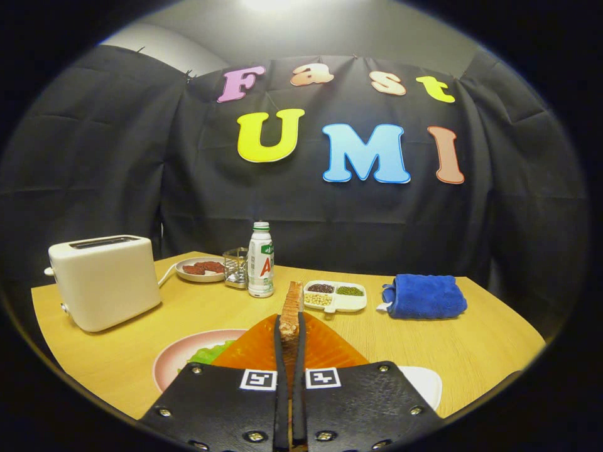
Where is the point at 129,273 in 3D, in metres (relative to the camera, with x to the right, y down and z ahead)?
(-0.308, 0.094, 0.263)

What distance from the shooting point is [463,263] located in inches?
26.91

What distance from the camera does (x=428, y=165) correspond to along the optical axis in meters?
0.70

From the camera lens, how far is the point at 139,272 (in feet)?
0.95

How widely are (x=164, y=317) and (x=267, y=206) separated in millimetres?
624

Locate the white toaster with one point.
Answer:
(103, 279)

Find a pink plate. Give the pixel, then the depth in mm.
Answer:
(173, 357), 184 mm

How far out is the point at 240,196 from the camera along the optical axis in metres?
0.86

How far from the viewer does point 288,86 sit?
2.689ft

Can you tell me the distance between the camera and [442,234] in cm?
70.2

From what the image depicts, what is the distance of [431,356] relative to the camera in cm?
21.9

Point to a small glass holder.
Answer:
(235, 267)

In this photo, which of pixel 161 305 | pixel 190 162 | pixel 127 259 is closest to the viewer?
pixel 127 259

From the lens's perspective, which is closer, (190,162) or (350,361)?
(350,361)

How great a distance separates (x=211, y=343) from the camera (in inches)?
9.67

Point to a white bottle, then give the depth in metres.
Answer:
[260,260], 0.465 metres

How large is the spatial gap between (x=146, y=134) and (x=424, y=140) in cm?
135.8

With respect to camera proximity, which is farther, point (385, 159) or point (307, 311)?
point (385, 159)

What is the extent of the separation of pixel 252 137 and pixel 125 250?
0.79 m

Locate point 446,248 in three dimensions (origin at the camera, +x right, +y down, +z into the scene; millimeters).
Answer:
(606, 101, 700)

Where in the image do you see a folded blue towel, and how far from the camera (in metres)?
(424, 297), 0.361 metres

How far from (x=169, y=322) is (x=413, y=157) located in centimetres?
98.6

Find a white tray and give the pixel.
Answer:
(424,383)
